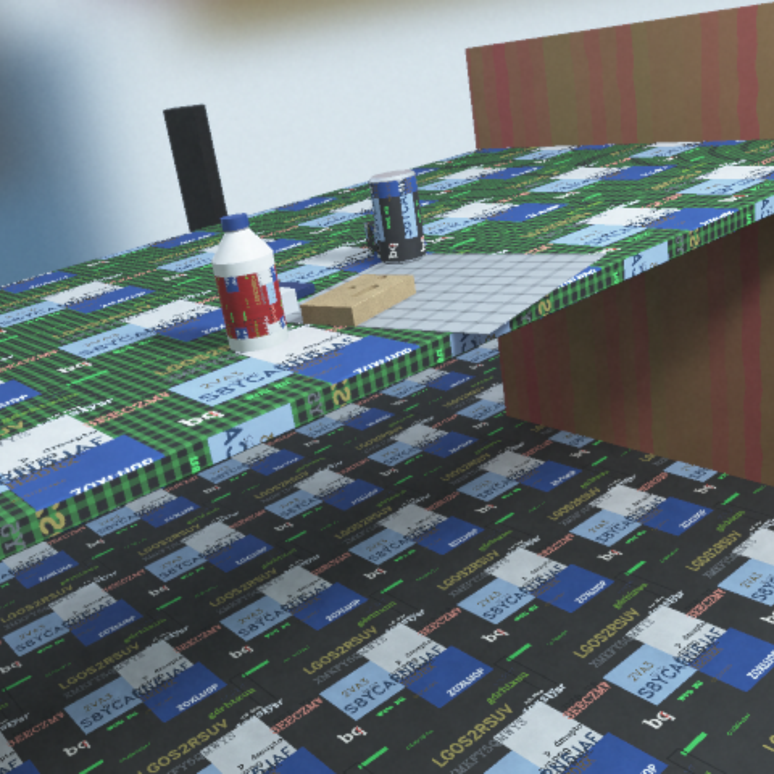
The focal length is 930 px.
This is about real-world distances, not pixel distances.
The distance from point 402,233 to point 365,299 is 9.8 inches.
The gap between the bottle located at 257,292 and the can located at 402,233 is 11.1 inches.
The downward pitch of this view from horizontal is 20°.
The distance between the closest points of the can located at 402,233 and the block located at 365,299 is 5.0 inches.
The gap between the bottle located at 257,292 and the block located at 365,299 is 1.2 inches.
